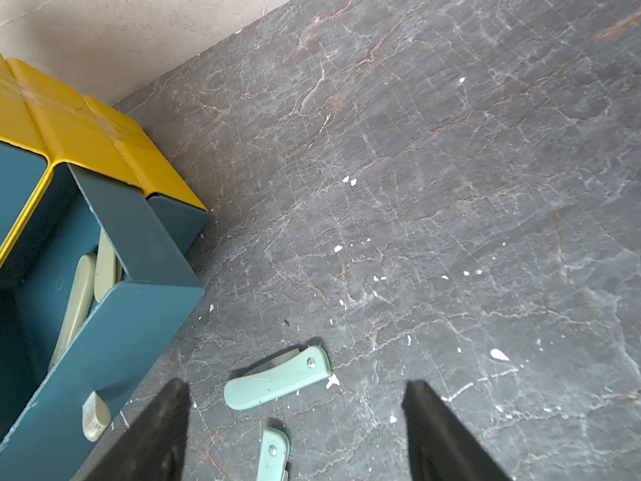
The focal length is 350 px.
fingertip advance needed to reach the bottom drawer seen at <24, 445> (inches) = 2.3
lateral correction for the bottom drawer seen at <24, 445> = left
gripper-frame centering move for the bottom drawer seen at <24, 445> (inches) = left by 6.4; down by 4.9
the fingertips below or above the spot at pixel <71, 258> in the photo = below
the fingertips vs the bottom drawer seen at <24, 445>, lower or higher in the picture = higher
